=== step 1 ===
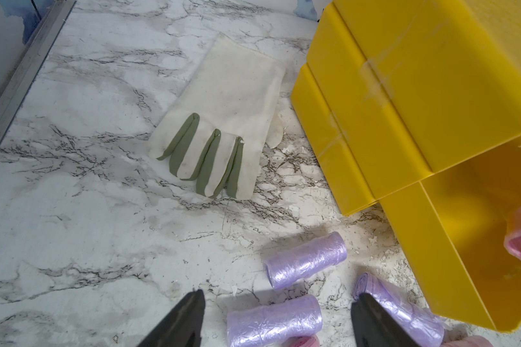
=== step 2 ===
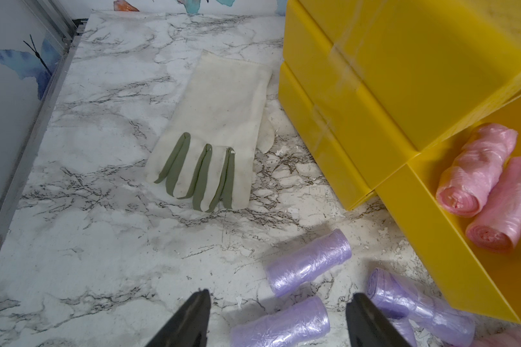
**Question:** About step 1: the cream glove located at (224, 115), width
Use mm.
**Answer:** 140 millimeters.

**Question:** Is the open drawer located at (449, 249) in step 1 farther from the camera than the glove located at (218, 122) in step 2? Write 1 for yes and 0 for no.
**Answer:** 0

